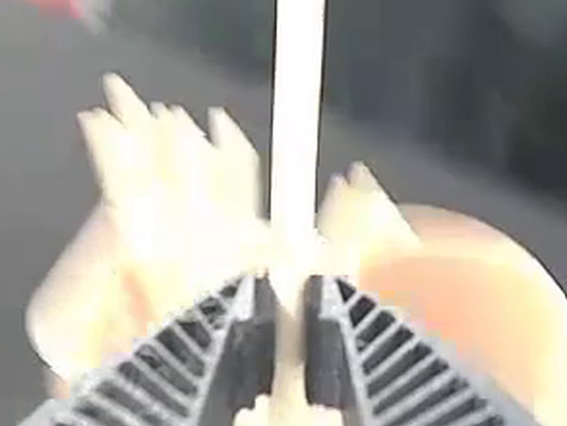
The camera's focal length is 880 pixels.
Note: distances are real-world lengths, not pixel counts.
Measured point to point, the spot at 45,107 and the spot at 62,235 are 10.1 cm apart.
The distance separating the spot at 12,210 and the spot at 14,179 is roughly 2.3 cm.
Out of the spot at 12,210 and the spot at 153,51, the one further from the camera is the spot at 153,51.
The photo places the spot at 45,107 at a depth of 52.4 cm.
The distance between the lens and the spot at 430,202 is 49.7 cm.
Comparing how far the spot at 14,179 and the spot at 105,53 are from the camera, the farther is the spot at 105,53.
